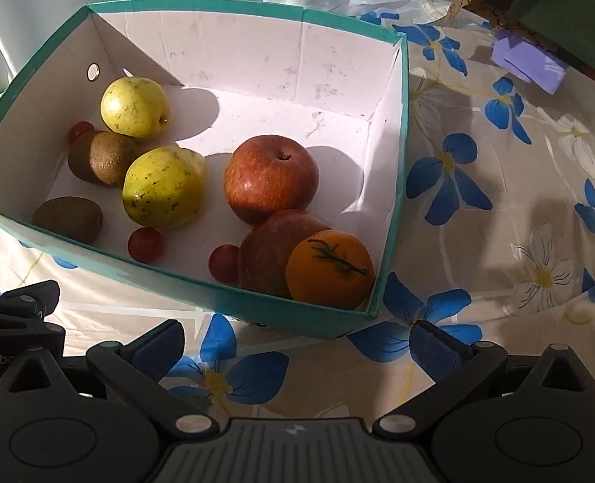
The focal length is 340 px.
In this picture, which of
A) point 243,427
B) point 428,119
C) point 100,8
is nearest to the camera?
point 243,427

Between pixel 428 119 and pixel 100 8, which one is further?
pixel 428 119

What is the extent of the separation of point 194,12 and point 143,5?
50 mm

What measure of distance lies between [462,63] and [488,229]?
236mm

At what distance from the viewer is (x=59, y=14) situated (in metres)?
0.26

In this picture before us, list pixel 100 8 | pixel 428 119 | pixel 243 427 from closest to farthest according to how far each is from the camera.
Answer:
1. pixel 243 427
2. pixel 100 8
3. pixel 428 119

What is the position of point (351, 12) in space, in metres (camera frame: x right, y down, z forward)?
(0.072, -0.305, 0.383)

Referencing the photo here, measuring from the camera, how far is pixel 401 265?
261 mm

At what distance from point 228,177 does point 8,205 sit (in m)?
0.20

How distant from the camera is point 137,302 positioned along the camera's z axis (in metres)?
0.24

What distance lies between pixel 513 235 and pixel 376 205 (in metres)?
0.16

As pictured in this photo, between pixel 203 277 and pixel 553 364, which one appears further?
pixel 203 277

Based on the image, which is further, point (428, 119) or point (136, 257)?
point (428, 119)

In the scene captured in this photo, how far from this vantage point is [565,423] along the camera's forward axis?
44 mm

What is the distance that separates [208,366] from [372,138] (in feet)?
0.77

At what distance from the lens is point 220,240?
0.836 feet

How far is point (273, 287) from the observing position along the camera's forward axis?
0.609 ft

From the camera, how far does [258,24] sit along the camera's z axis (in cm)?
23.3

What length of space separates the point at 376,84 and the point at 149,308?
0.838 feet

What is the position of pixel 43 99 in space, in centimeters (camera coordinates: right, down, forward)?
(-21.9, -12.2, 21.9)

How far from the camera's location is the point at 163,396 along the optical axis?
6.3cm

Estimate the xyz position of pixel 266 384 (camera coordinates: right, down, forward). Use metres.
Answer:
(-0.022, 0.099, 0.225)

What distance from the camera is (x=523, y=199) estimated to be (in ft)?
0.97
